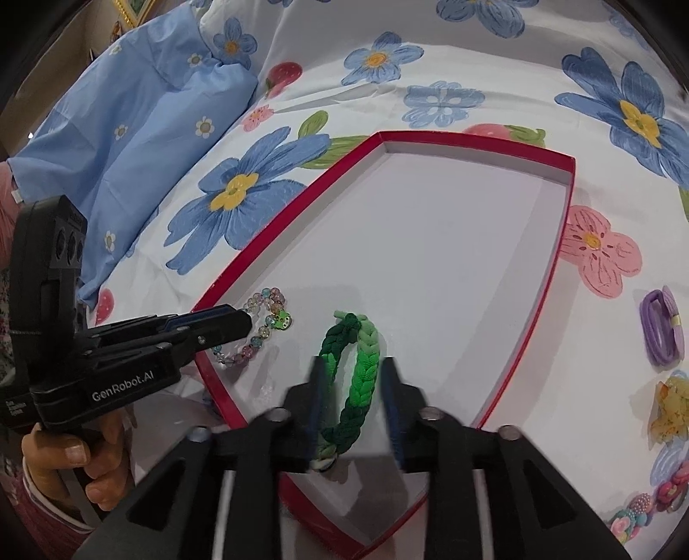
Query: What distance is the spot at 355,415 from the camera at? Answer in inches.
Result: 4.7 in
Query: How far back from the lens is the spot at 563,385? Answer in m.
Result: 0.093 m
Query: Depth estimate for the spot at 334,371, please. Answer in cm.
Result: 13.9 cm
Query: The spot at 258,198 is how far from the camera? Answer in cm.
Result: 28.2 cm
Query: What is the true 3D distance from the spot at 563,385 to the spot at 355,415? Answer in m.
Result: 0.106 m
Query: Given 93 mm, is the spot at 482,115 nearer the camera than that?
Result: nope
